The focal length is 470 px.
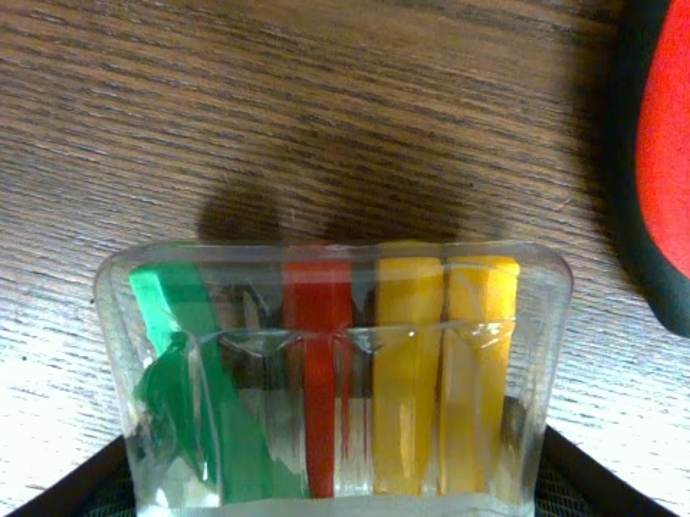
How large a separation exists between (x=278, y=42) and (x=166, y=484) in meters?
0.075

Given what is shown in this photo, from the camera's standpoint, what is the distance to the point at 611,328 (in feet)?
0.303

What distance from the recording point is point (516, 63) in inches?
3.14

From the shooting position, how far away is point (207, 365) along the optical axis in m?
0.074

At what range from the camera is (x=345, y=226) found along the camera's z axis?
0.290 feet

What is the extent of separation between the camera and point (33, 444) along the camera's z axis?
0.343 ft

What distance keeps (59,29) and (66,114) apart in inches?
0.56

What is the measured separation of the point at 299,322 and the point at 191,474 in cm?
2.9

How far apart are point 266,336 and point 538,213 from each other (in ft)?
0.178

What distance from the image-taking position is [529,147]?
84 millimetres

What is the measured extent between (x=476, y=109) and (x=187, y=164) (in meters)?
0.053

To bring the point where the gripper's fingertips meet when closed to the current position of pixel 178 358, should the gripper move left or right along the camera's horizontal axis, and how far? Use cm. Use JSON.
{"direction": "left", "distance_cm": 2.5}

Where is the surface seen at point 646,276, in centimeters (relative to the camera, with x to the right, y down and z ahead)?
(5.2, 0.3, 8.0)

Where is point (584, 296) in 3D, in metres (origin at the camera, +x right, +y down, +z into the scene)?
(0.047, 0.007, 0.091)

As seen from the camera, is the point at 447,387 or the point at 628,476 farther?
the point at 628,476

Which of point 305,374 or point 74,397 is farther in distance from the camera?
point 74,397

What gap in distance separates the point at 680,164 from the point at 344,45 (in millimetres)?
58

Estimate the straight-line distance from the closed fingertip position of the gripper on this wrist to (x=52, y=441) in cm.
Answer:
6.6

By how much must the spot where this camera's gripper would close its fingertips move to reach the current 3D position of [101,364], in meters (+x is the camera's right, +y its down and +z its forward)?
(-0.050, -0.011, 0.003)

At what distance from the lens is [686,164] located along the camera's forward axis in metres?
0.074

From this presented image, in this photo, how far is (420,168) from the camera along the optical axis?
0.279ft

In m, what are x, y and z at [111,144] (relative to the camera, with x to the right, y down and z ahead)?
(-0.043, -0.021, 0.086)

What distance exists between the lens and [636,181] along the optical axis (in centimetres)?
7.5
